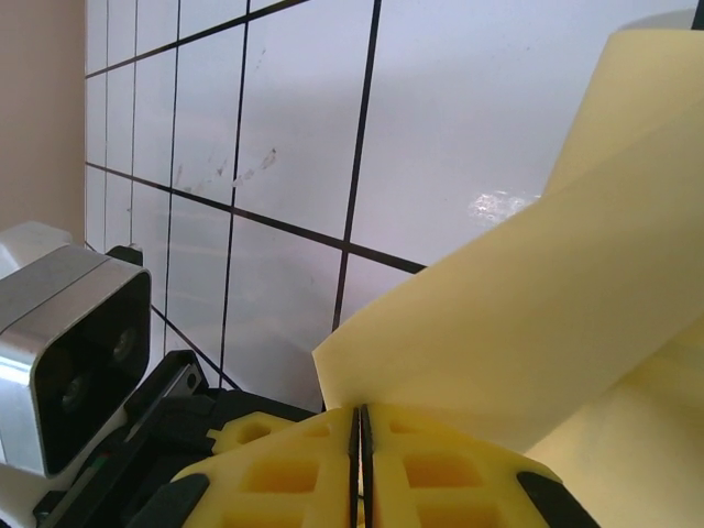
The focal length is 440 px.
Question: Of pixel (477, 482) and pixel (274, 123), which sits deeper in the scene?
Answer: Pixel (274, 123).

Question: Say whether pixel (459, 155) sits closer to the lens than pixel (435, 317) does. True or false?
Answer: False.

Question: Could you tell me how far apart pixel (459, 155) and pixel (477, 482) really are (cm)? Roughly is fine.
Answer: 10 cm.

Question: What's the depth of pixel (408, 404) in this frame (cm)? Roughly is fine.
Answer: 9 cm.

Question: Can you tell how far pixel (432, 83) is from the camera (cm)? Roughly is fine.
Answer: 14 cm.

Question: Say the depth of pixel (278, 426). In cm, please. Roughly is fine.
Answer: 14 cm.

